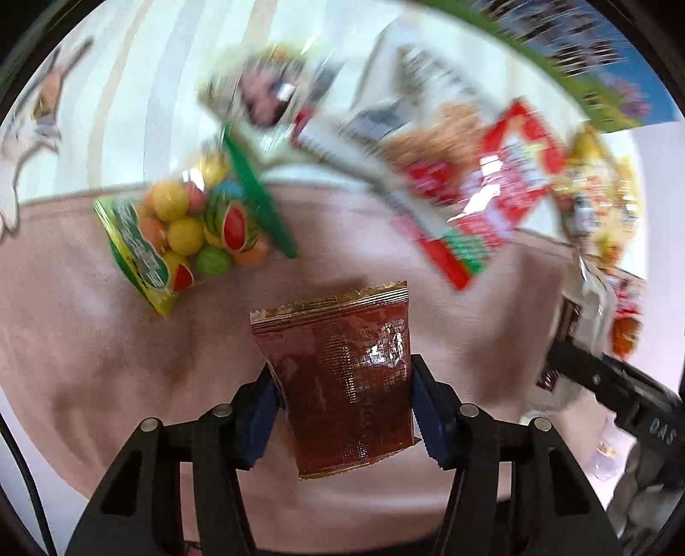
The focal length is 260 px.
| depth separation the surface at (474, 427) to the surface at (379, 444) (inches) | 1.5 |
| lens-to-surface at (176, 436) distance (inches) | 2.4 |
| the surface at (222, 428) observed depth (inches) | 2.6 |
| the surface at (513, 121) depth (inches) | 4.2 |
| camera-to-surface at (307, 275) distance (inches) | 4.6 |
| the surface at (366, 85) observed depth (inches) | 3.6 |
